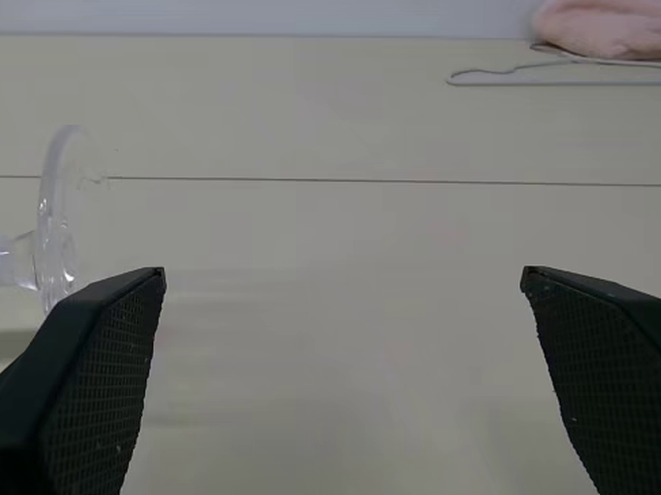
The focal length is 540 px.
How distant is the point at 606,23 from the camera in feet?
1.985

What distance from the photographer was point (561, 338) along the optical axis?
9.2cm

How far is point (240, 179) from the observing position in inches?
11.30

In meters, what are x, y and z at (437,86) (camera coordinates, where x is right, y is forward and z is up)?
(0.095, 0.483, 0.144)

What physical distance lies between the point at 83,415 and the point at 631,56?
66.7 centimetres

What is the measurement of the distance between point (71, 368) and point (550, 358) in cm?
7.7

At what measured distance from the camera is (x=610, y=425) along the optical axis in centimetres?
7.9

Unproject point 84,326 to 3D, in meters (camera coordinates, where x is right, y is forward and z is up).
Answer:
(-0.032, 0.067, -0.010)

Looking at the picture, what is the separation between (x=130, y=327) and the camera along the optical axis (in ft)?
0.268

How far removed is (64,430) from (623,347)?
72 millimetres

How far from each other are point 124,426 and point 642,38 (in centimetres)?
66.9

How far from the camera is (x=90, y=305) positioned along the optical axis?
2.81 inches

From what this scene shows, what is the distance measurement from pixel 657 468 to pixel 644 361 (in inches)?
0.51

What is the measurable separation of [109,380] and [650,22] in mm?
689

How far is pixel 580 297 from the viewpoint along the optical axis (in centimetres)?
8.5

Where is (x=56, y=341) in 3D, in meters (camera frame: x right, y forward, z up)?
(-0.034, 0.065, -0.012)

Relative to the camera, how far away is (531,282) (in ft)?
0.330

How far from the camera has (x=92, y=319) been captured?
0.069m
